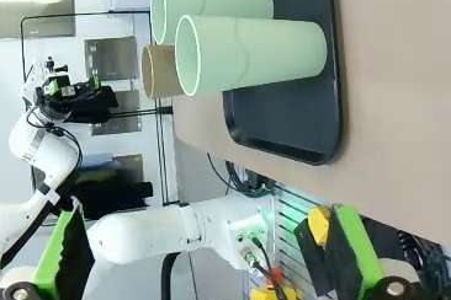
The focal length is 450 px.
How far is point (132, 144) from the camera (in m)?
4.28
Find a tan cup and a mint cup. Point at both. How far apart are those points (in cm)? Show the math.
Tan cup: at (159, 64), depth ≈ 66.8 cm
Mint cup: at (224, 52), depth ≈ 44.5 cm
Gap across the image ≈ 8.7 cm
Depth gap = 66.8 − 44.5 = 22.3 cm
Distance = √(gap across the image² + depth gap²) = √(8.7² + 22.3²) = 23.9 cm
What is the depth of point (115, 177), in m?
4.06
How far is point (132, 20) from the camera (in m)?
4.31
